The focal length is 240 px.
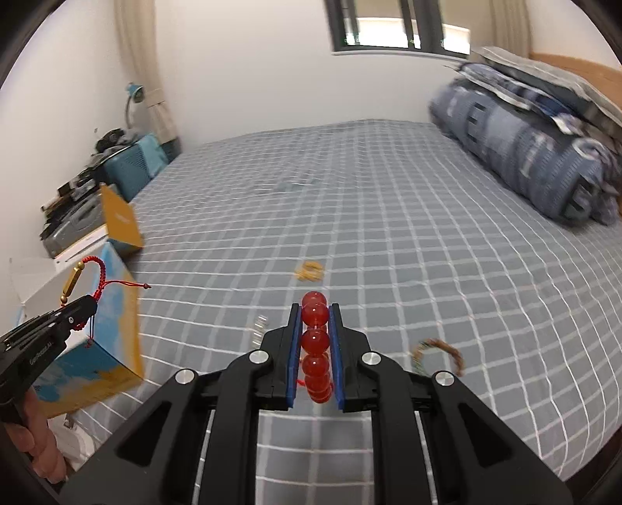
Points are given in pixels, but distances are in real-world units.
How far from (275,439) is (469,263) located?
36.7 cm

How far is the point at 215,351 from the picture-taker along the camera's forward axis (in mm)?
273

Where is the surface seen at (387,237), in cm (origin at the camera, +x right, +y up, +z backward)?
(12.6, 2.9, -42.1)

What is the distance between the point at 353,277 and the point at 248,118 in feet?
3.687

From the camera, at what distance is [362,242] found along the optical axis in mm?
419

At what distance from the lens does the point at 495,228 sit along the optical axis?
1.295 ft

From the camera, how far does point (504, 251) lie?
337mm

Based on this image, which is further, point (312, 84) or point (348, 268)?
point (312, 84)

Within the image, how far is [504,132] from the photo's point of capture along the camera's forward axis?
1.565 ft

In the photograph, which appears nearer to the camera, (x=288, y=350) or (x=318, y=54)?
(x=288, y=350)

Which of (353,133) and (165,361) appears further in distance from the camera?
(353,133)

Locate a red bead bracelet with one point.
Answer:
(316, 342)

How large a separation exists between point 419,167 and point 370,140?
0.959 ft

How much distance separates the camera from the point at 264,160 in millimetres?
902

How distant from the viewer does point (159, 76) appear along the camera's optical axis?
86.2 centimetres

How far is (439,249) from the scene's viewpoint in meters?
0.376

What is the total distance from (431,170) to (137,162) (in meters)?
1.316

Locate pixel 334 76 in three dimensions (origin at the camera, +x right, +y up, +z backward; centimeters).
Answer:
(8.0, 84.3, -91.6)
